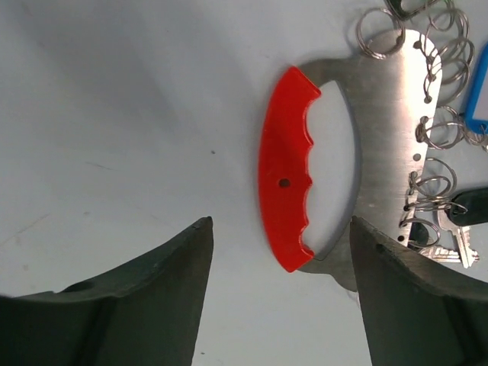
If the silver metal plate at (x=380, y=83) were picked up and set down at the red plastic handle, which way would it have moved across the image: left or right?
=> left
In the image, to move the silver metal plate at (x=380, y=83) to the red plastic handle, is the direction down or up?
=> down
